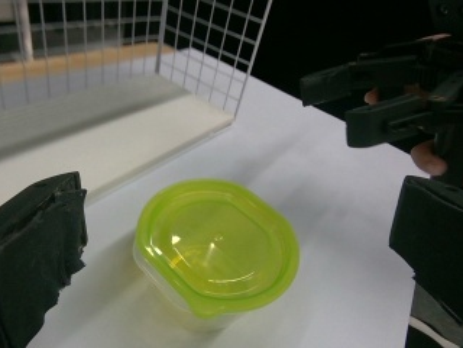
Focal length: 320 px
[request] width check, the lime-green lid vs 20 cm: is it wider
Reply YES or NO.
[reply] NO
